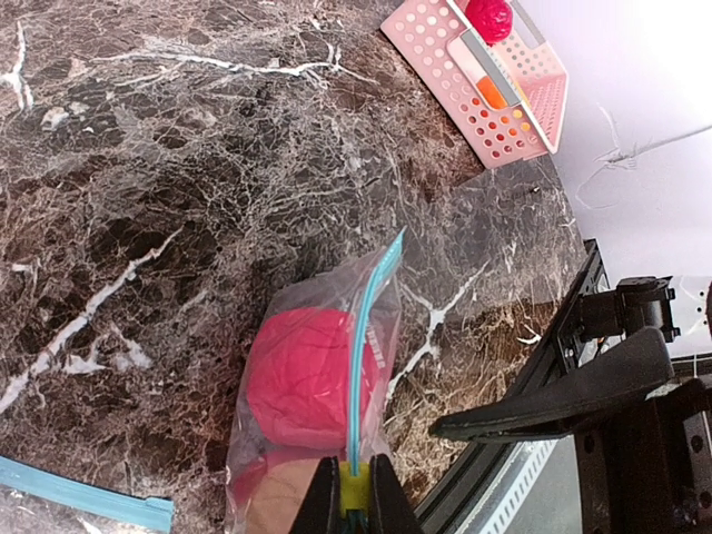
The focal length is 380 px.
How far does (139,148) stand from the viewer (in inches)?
7.10

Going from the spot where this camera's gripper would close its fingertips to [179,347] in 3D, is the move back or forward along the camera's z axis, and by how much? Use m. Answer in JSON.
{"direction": "forward", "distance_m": 0.083}

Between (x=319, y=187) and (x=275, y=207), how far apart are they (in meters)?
0.04

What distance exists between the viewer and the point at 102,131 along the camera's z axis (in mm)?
168

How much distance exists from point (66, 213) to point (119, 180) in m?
0.03

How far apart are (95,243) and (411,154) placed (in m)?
0.25

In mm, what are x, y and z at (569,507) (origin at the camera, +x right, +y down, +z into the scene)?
(302, 325, 386)

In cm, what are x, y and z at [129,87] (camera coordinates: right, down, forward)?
(-12.6, -10.5, 18.0)

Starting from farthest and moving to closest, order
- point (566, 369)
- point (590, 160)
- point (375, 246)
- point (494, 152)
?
point (590, 160)
point (566, 369)
point (494, 152)
point (375, 246)

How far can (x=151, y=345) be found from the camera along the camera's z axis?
0.17 meters

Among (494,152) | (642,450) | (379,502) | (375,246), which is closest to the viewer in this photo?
(379,502)

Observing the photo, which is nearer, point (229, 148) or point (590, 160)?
point (229, 148)

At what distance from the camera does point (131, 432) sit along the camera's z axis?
152mm

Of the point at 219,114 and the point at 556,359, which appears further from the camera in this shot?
the point at 556,359

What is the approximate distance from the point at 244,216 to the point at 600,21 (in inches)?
25.26

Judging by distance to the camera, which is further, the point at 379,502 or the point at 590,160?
the point at 590,160

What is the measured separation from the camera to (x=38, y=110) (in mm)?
146

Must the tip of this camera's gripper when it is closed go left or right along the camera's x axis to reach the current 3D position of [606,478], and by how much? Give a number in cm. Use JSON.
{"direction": "right", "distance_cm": 9.6}

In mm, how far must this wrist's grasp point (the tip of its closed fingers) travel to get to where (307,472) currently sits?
31

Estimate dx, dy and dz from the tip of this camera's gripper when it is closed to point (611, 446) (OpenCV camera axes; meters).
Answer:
(0.101, 0.016, 0.020)

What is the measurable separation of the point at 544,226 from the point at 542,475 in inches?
12.20

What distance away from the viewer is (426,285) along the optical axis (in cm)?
29.0

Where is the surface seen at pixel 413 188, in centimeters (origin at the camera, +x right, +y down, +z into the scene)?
(5.5, -6.5, 30.5)

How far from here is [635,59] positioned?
424mm

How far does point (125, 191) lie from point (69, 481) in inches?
5.78

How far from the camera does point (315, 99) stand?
0.26 m

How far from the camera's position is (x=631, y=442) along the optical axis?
4.23 inches
